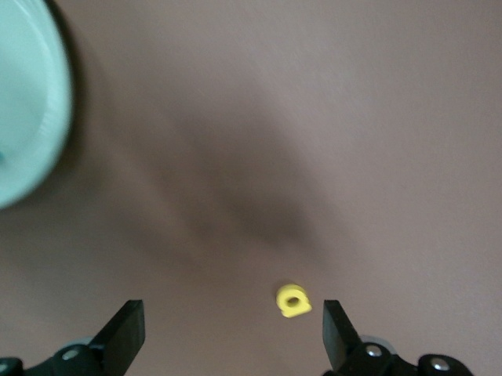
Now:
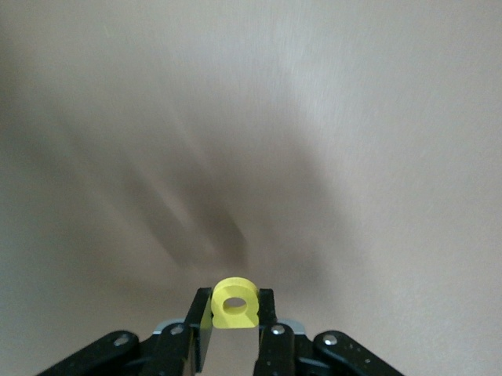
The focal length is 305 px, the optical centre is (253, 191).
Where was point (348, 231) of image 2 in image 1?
[386, 215]
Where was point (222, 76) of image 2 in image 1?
[289, 120]
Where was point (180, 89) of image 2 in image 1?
[260, 133]
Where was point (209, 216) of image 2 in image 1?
[286, 217]
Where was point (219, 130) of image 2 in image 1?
[289, 157]
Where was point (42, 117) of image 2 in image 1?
[164, 163]
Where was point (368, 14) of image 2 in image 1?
[387, 66]
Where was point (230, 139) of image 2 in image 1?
[298, 162]
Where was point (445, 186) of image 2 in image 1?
[453, 176]
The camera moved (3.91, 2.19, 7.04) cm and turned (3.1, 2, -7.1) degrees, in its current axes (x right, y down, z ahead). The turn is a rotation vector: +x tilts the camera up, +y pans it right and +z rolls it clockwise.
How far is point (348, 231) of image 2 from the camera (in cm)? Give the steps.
Match in image 1: (386, 215)
Lens distortion: small
Without the rotation = (386, 215) rotated by (-3.1, -2, 7.1) degrees = (369, 247)
Disparity in x = 369 − 348 = 21 px
Pixels from centre = 369 − 253 = 116 px
Depth = (focal length × move right − pixels from centre × move ahead) ÷ disparity = (305 × 3.91 − 116 × 7.04) ÷ 21 = (1192.55 − 816.64) ÷ 21 = 375.91 ÷ 21 = 17.9 cm
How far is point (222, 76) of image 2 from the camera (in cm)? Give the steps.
Match in image 1: (289, 120)
Lens distortion: small
Without the rotation = (289, 120) rotated by (-3.1, -2, 7.1) degrees = (285, 142)
Disparity in y = 142 − 76 = 66 px
Pixels from centre = 142 − 191 = -49 px
Depth = (focal length × move down − pixels from centre × move ahead) ÷ disparity = (305 × 2.19 − (-49) × 7.04) ÷ 66 = (667.95 − (-344.96)) ÷ 66 = 1012.91 ÷ 66 = 15.3 cm
